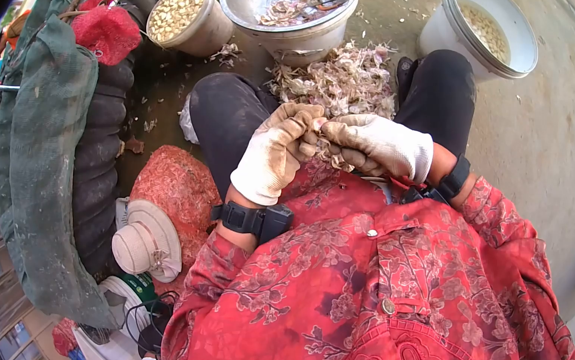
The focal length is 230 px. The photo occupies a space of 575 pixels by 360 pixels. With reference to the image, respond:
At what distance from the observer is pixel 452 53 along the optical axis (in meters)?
0.266

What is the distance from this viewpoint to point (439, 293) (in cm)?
13.7

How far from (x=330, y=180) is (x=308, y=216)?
6.9 cm

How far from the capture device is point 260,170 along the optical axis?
0.926 ft

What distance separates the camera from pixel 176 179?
0.705m

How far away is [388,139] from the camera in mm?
239

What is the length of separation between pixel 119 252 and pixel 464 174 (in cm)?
84.2

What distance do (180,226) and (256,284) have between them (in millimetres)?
576

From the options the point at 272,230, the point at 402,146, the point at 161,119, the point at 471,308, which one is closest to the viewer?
the point at 471,308

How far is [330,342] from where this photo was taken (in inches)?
5.30

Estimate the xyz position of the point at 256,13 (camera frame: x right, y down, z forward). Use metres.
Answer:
(-0.087, -0.441, 0.489)

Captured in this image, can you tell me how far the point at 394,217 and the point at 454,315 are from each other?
11.8 cm

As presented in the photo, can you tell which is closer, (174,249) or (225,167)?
(225,167)

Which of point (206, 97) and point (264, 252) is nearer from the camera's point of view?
point (264, 252)

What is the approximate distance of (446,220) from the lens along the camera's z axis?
0.195 metres

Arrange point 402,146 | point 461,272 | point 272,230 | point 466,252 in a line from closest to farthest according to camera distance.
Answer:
point 461,272 < point 466,252 < point 402,146 < point 272,230

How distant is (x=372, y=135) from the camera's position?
24.7 centimetres

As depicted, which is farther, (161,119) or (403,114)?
(161,119)

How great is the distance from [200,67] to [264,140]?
76.1 cm

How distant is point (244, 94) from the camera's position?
14.79 inches

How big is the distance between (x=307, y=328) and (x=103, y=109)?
824 mm

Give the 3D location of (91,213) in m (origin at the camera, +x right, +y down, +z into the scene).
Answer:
(-0.677, 0.092, 0.571)

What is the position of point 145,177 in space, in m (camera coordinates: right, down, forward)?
(-0.501, -0.019, 0.703)
